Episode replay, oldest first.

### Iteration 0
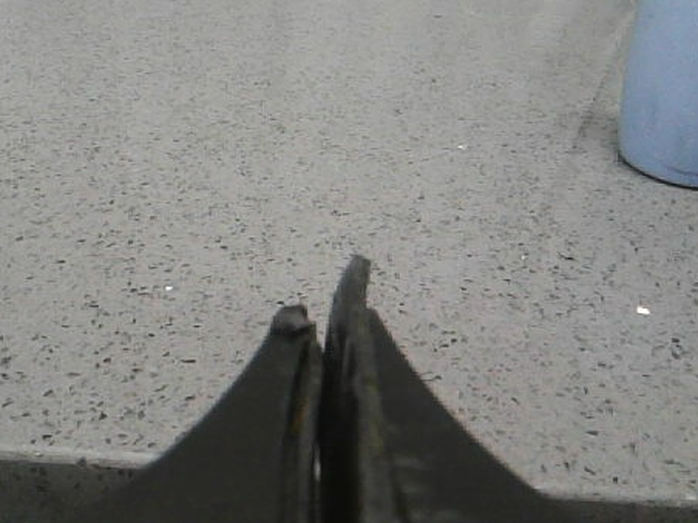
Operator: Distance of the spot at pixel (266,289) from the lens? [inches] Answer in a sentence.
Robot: The spot at pixel (266,289) has a depth from the camera of 10 inches.

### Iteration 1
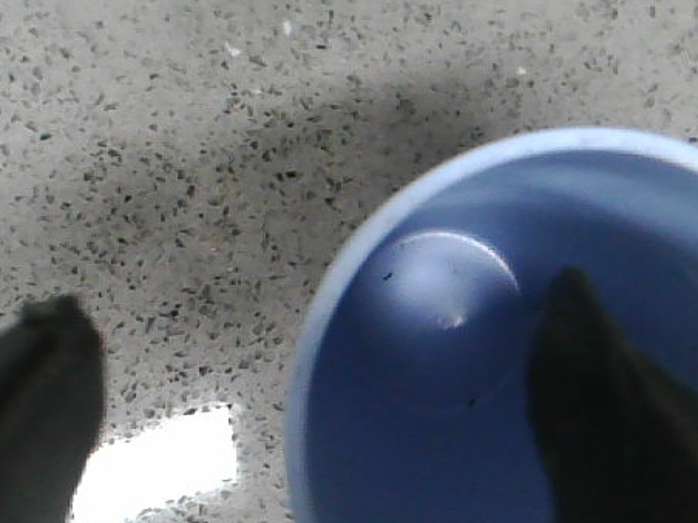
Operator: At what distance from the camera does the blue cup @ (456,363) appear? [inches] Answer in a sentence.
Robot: As far as I can tell, the blue cup @ (456,363) is 8 inches from the camera.
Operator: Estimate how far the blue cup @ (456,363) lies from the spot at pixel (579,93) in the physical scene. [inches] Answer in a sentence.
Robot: A straight line from the spot at pixel (579,93) to the blue cup @ (456,363) would be 3 inches long.
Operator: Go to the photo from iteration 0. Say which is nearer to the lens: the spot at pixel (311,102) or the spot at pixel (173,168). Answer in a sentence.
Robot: The nearer to the camera, of the spot at pixel (311,102) and the spot at pixel (173,168), is the spot at pixel (173,168).
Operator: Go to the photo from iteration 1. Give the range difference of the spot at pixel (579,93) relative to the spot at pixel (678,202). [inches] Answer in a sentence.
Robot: The distance from the camera to the spot at pixel (579,93) exceeds that to the spot at pixel (678,202) by 3 inches.
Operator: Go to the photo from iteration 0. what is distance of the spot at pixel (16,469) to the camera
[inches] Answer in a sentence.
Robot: The distance between the lens and the spot at pixel (16,469) is 7 inches.
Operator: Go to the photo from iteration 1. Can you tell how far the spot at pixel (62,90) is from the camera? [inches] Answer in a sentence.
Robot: Seen from the camera, the spot at pixel (62,90) lies at a depth of 8 inches.
